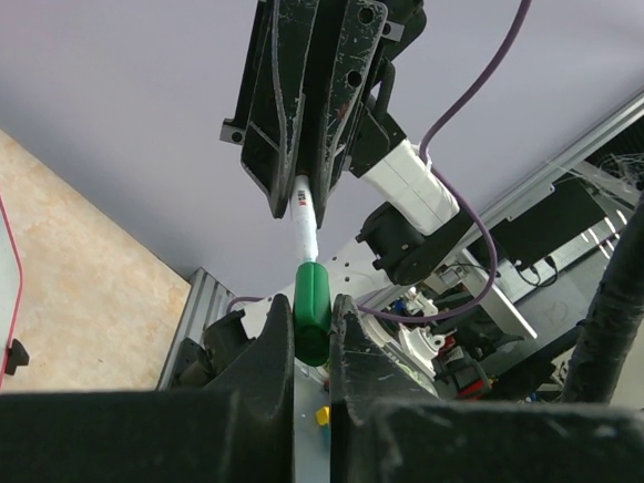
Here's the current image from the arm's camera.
Work out how far the spot at (378, 20) is from the camera's viewpoint. Answer in a sentence.
=> The camera is 0.245 m from the spot at (378, 20).
how much farther is the spot at (51, 101) compared to the spot at (379, 355)
Tell me briefly.
=> Just about 0.698 m.
closest to cam between the spot at (214, 33) and the spot at (353, 90)? Answer in a sentence.
=> The spot at (353, 90) is closer to the camera.
So how far away from us is the spot at (106, 376) in this picture? Tell me briefly.
=> Roughly 0.599 m from the viewpoint.
Depth reading at the spot at (265, 256)? Tell me briefly.
=> Estimated at 0.953 m.
